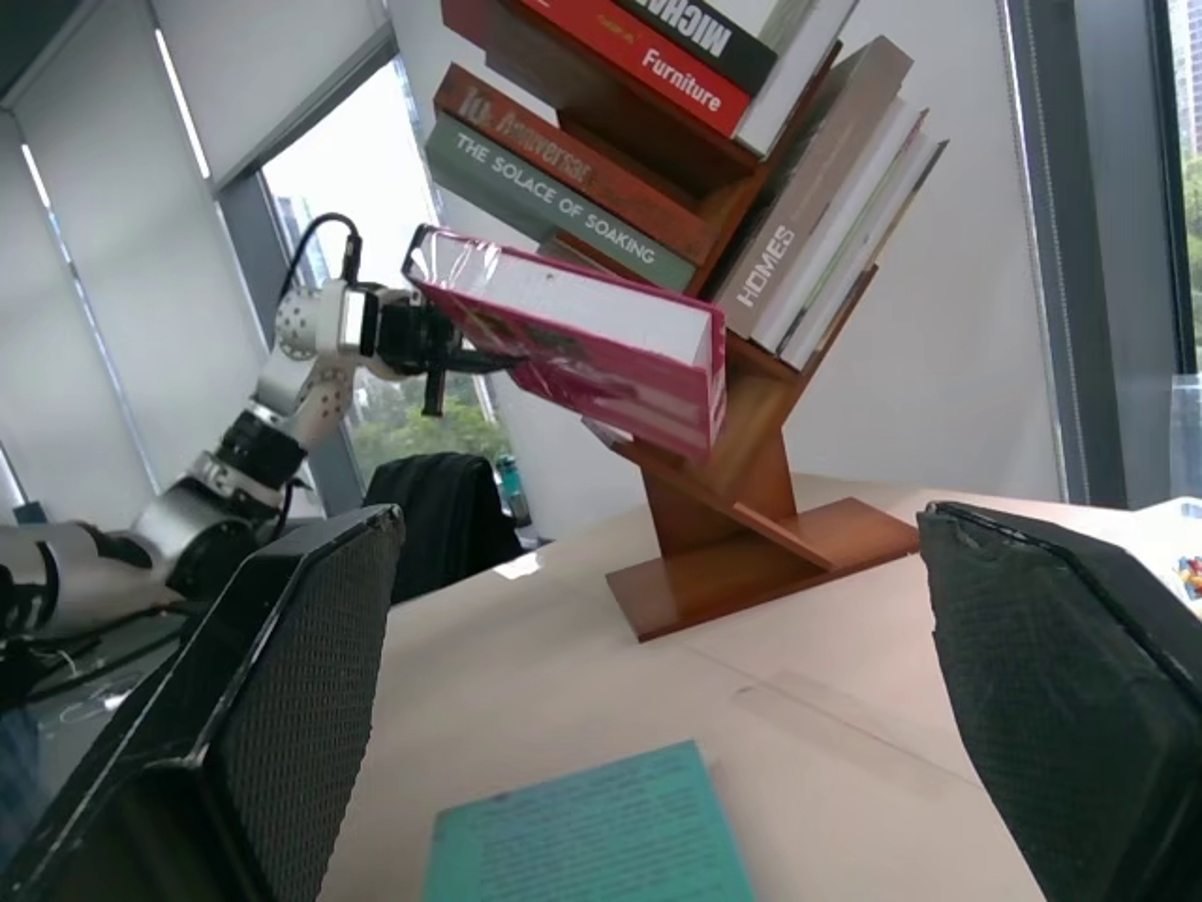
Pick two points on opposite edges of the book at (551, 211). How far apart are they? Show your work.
Physical size ≈ 20.0 cm
Edge pixels: (429, 141), (682, 288)
Size in the image = √((682 - 429)² + (288 - 141)²) = 293 px
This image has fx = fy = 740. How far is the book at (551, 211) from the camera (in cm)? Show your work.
Depth = focal length · physical size / size in the image = 740 · 20.0 / 293 = 50.5 cm
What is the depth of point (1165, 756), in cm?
5.7
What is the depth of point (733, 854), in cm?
32.8
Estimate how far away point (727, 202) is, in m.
0.537
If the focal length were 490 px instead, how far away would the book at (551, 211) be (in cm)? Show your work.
Depth = focal length · physical size / size in the image = 490 · 20.0 / 293 = 33.4 cm
